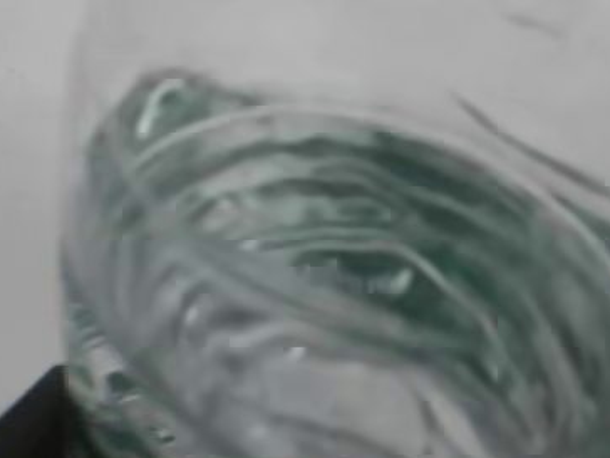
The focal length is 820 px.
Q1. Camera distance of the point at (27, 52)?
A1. roughly 24.8 cm

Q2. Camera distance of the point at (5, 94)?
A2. roughly 23.0 cm

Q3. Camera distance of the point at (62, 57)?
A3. roughly 25.0 cm

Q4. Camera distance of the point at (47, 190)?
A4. roughly 20.4 cm

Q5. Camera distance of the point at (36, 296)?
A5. roughly 17.7 cm

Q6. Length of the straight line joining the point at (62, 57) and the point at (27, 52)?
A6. roughly 1.0 cm

